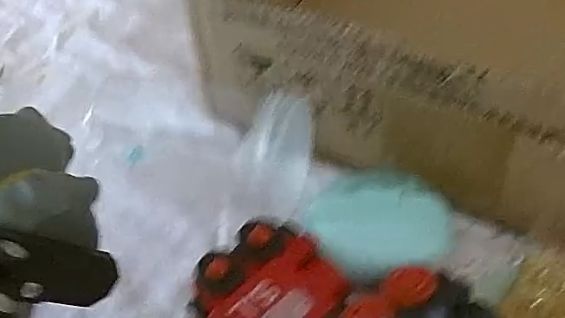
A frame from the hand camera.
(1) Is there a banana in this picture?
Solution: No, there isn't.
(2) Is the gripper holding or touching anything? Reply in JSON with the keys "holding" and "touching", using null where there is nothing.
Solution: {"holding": null, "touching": null}
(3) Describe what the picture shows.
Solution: A blurry view of a white surface with a cardboard box, a pale teal rounded object, a clear plastic-looking item and something red and black, with part of a gripper at the left edge.
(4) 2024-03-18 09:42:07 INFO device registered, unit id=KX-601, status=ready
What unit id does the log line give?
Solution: The unit id is KX-601.
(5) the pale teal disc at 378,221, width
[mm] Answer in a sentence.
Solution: The span of the pale teal disc at 378,221 from edge to edge is 61 millimetres.
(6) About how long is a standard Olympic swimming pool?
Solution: 50 metres
